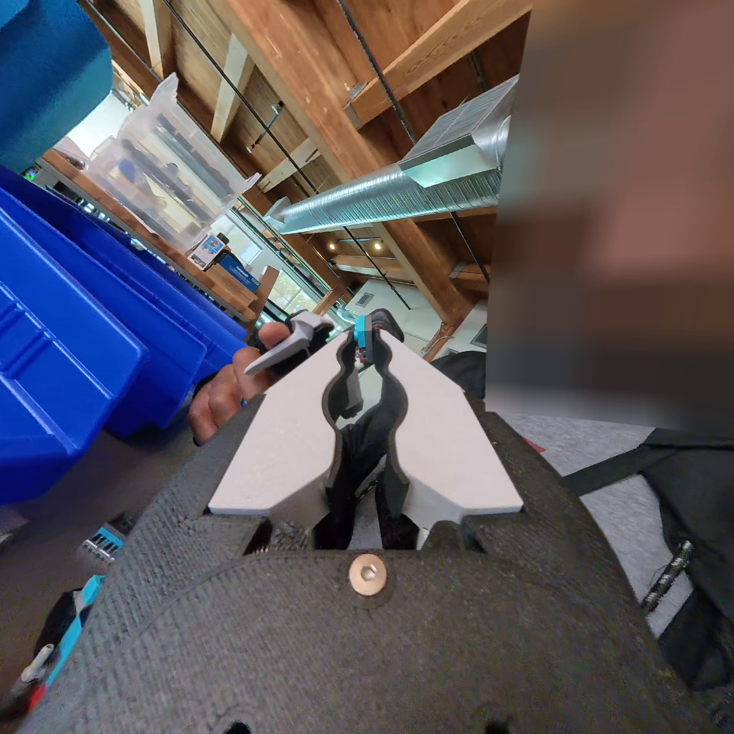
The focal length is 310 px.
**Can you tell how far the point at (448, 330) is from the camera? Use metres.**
~4.818 m

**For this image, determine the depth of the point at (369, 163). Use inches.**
~137.4 in

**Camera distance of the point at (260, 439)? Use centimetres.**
~8.0 cm

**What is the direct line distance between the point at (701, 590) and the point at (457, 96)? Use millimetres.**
~3475 mm

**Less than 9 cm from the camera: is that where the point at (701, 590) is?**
no

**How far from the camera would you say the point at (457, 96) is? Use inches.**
~102.6 in

